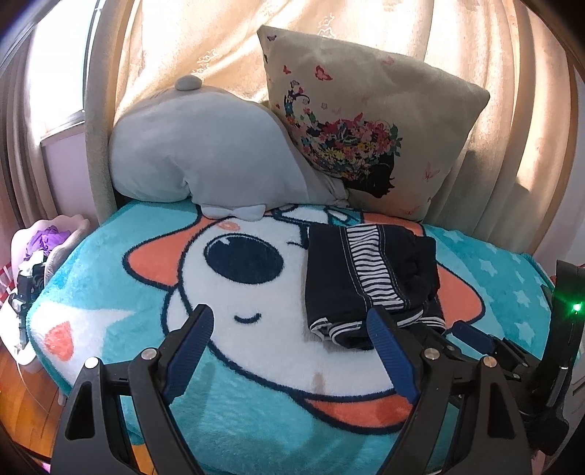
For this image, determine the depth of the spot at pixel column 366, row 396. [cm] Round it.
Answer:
16 centimetres.
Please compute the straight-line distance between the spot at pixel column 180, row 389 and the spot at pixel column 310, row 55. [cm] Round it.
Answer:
37 centimetres.
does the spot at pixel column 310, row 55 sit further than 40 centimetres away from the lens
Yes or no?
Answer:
No.
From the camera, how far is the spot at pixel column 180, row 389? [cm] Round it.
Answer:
7 centimetres.
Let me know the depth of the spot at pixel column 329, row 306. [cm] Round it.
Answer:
19 centimetres.
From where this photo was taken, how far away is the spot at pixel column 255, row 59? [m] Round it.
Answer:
0.35 metres.
